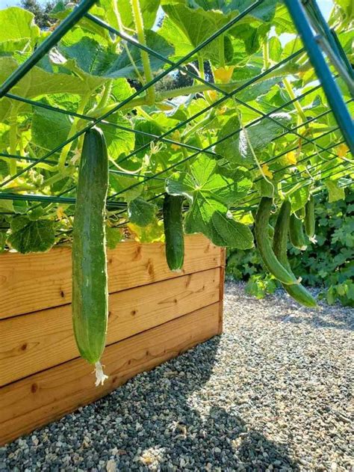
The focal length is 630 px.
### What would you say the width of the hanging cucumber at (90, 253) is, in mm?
Close to 37 millimetres.

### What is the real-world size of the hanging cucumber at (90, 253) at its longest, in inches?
That's around 11.7 inches.

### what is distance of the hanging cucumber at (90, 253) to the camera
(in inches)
Roughly 28.7 inches from the viewpoint.

